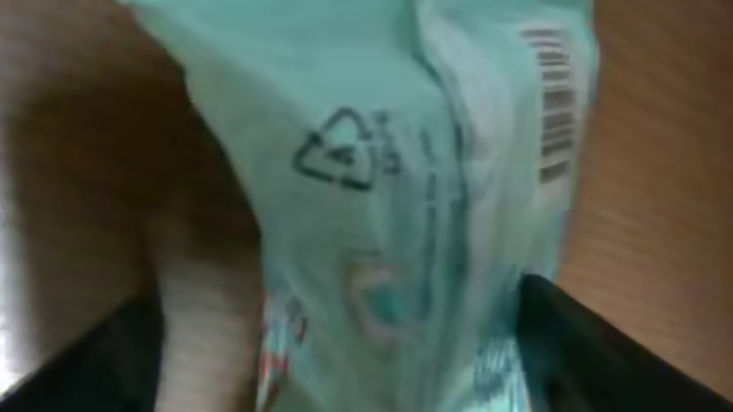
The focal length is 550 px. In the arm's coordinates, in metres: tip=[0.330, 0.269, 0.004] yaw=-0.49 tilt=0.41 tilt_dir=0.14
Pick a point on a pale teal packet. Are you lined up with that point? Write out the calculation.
Pale teal packet: pixel (412, 170)
Spot straight below the gripper: (322, 334)
Error right in the image: about 0.006 m
Error up in the image: about 0.034 m
Image right, in the arm's axes = (cos(yaw), sin(yaw)) = (cos(-0.49), sin(-0.49)) = (0.882, -0.471)
Image up, in the arm's axes = (-sin(yaw), cos(yaw)) = (0.471, 0.882)
Move = error right * image right + error up * image up = 0.006 * (0.882, -0.471) + 0.034 * (0.471, 0.882) = (0.021, 0.027) m
Target = tip + move = (0.330, 0.269) + (0.021, 0.027) = (0.351, 0.296) m
Distance to move = sqrt(0.021^2 + 0.027^2) = 0.034 m
Lined up (within 0.02 m)? 0.034 >= 0.02, so no
